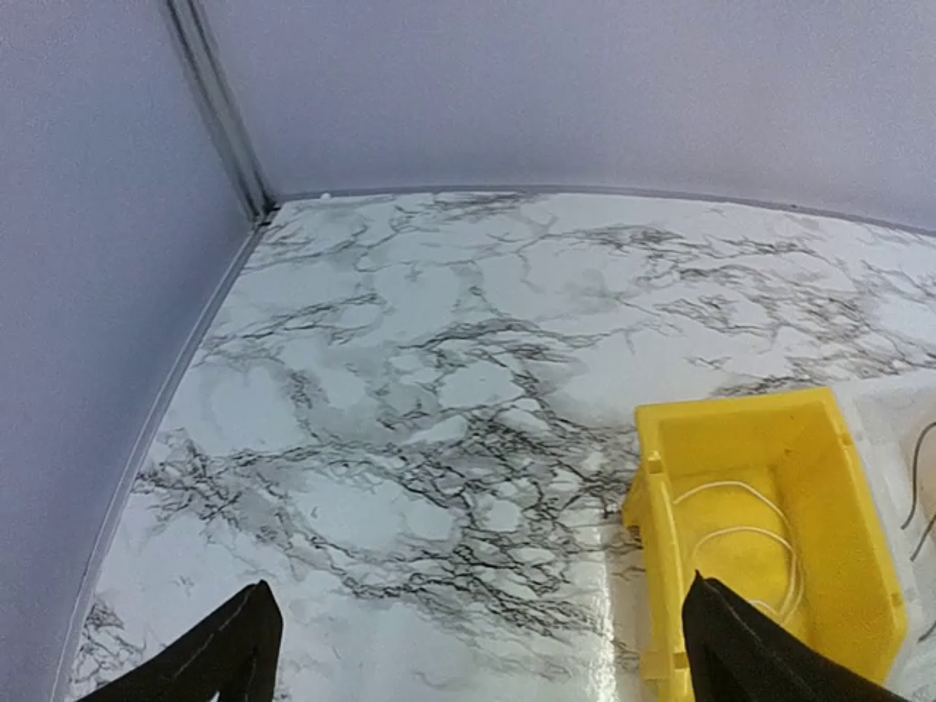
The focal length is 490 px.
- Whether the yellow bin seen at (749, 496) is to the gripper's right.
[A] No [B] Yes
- B
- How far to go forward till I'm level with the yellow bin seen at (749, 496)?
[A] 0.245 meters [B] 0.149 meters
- B
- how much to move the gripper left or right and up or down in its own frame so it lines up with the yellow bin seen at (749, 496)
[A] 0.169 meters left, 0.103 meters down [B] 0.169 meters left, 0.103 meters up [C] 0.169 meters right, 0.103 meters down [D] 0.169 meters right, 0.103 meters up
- C
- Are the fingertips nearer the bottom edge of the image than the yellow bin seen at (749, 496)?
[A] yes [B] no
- A
